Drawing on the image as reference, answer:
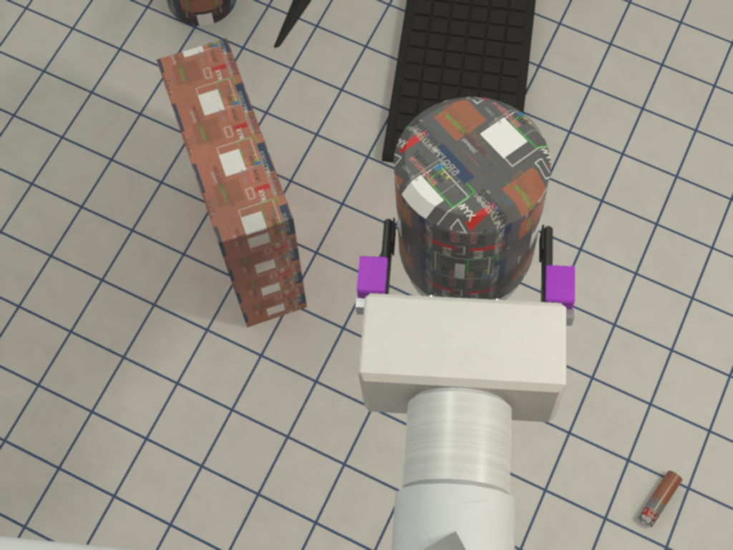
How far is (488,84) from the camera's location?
40.31 inches

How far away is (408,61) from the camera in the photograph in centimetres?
103.3

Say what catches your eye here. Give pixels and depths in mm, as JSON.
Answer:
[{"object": "battery", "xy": [660, 498], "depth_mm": 888}, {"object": "jar", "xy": [469, 198], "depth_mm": 520}]

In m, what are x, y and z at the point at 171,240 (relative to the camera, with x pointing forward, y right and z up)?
(0.984, -0.183, 0.032)

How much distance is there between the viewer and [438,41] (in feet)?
3.414

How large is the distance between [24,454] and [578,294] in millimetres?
516

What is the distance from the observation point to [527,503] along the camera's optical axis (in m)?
0.901

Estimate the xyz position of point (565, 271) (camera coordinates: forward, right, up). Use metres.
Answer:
(0.552, 0.105, 0.002)

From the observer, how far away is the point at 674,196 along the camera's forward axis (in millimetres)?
1002

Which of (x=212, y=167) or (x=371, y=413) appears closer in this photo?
(x=212, y=167)

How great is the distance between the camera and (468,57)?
1.034 metres

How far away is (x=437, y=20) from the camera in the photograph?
1049 mm

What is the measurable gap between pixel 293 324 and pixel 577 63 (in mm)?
392

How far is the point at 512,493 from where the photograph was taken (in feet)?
2.964

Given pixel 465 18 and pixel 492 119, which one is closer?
pixel 492 119

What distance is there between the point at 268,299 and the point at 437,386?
0.408 m

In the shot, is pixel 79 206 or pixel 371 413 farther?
pixel 79 206

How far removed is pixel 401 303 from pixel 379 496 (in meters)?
0.409
